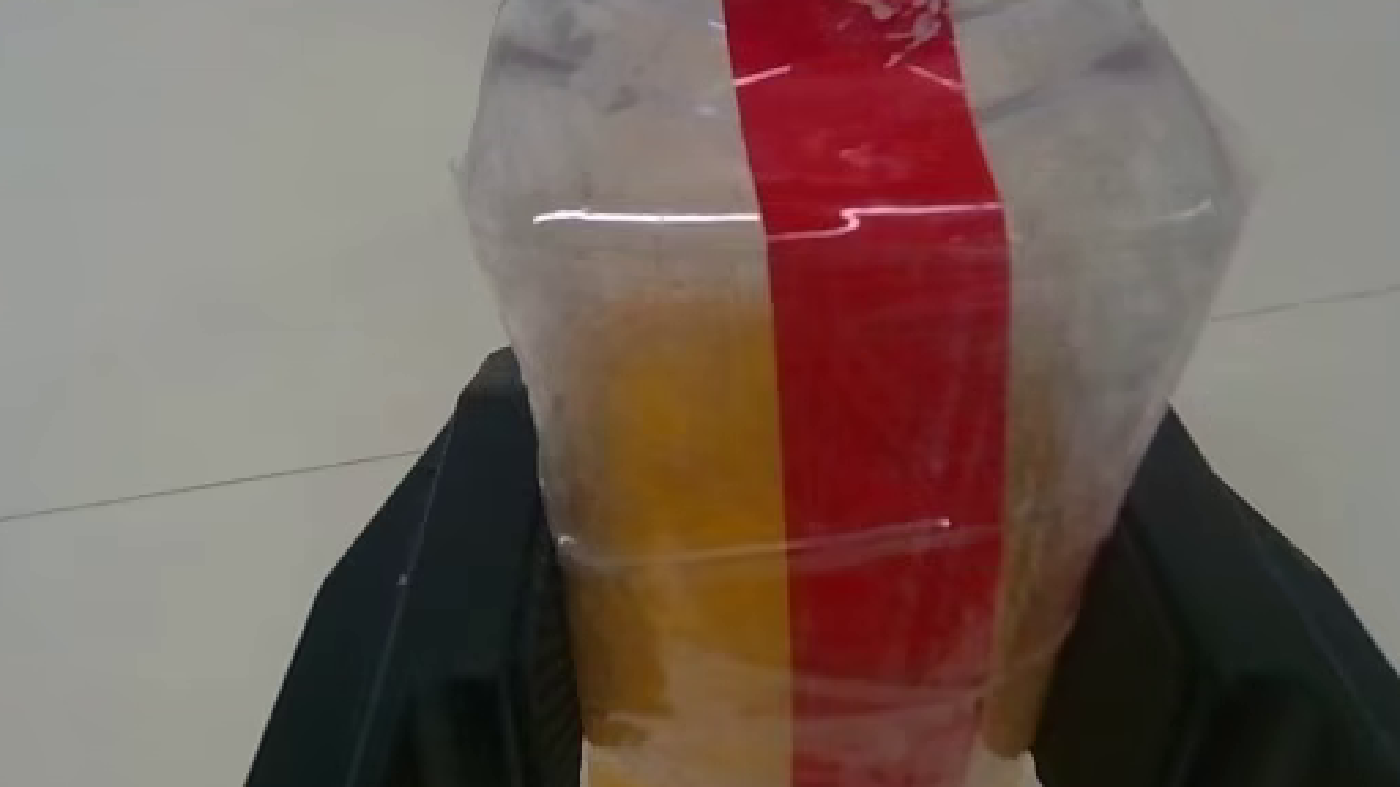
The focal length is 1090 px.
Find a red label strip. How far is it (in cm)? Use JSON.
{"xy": [865, 151], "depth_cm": 6.0}
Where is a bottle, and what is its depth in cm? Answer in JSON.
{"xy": [925, 340], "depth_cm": 5.7}
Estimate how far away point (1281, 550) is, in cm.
6.5
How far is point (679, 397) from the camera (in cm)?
6.0
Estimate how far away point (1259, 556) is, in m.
0.06
